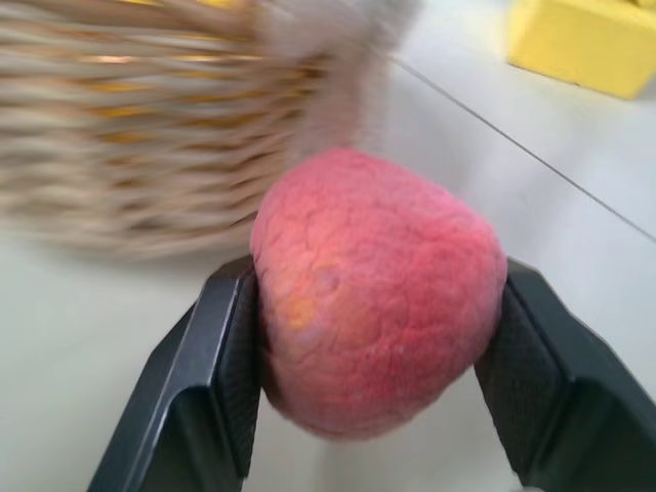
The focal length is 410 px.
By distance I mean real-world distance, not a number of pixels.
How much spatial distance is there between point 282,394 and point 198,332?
0.063 ft

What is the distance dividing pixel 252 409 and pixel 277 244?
0.030 metres

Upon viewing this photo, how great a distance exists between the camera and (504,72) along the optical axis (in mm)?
293

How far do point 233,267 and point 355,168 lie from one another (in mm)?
30

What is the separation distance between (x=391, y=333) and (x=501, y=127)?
22.8cm

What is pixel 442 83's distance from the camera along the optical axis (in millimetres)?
264

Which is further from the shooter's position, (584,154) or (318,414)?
(584,154)

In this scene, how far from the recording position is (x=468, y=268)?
6.6cm

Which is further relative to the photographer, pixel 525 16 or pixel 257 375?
pixel 525 16

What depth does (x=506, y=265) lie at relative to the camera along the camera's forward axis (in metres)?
0.074

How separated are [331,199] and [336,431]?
0.040 meters

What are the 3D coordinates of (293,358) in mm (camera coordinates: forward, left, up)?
(67, 5, -19)

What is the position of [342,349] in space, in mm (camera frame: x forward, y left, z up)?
(62, -3, -16)

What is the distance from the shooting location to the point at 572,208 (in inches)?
8.44

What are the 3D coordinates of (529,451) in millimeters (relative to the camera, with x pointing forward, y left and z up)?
(65, -34, -33)

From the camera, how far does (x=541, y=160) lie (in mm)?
236

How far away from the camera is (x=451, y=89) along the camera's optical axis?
0.861ft

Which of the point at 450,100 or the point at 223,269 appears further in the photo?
the point at 450,100

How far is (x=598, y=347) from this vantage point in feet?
0.201

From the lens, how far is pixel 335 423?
0.222 feet
